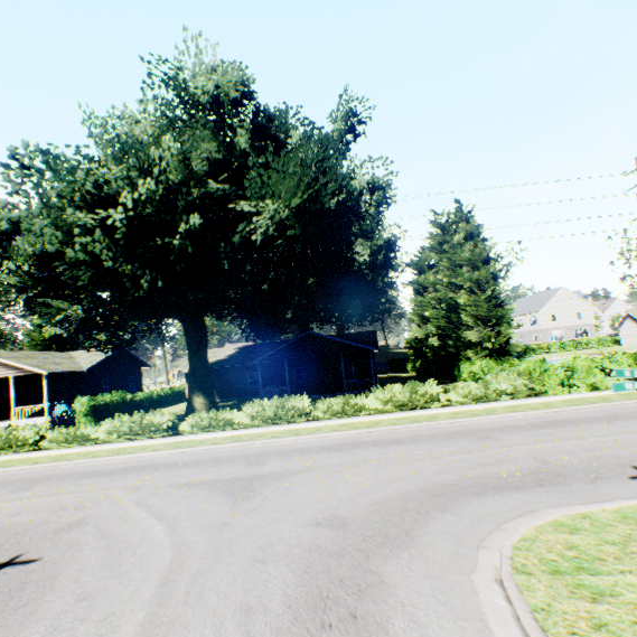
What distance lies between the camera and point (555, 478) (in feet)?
27.1

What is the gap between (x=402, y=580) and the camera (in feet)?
16.7

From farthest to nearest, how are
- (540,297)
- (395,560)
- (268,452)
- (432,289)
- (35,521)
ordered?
(540,297)
(432,289)
(268,452)
(35,521)
(395,560)

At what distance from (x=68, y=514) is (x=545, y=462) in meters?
12.6

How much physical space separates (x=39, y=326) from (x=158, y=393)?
20114 millimetres

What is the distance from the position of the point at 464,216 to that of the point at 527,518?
54.8 metres

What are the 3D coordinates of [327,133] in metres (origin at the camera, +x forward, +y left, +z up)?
(24.16, -0.59, 12.15)

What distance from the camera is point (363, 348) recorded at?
3053 cm

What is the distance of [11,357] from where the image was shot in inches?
1093

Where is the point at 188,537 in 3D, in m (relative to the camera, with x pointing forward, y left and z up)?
(7.10, 2.64, -4.48)

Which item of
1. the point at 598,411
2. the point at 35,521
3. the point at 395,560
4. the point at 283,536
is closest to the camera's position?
the point at 395,560

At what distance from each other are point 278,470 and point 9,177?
1622 cm

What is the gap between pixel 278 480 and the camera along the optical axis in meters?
10.1

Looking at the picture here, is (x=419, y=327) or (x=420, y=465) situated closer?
(x=420, y=465)

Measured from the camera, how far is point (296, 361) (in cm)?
3650

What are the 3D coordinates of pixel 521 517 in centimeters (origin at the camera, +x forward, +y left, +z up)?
(656, -377, -372)

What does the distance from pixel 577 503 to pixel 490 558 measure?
9.39 ft

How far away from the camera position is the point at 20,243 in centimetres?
1834

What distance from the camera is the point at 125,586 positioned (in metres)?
5.64

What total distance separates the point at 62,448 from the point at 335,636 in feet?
65.4

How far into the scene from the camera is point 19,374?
27.1 meters

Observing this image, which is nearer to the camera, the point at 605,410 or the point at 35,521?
the point at 35,521
